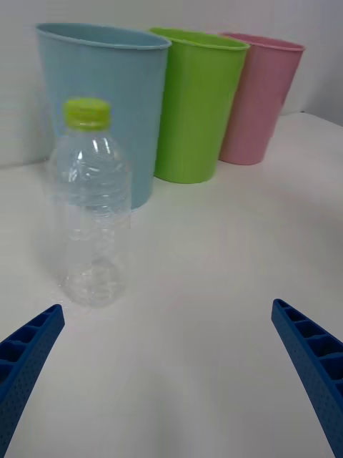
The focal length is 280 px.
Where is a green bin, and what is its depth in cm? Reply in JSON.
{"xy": [191, 104], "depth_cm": 42.4}
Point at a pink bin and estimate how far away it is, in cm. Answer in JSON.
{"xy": [259, 96], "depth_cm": 51.2}
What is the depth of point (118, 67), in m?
0.300
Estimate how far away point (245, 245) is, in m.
0.402
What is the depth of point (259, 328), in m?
0.300
